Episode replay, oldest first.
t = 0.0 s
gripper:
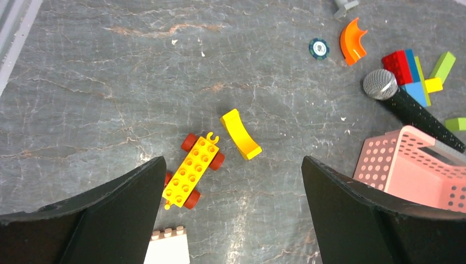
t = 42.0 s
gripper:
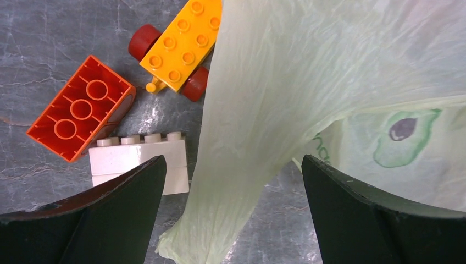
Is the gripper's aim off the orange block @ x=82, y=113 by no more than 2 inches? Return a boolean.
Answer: false
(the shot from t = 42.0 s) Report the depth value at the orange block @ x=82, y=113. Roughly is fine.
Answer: I'd estimate 6 inches.
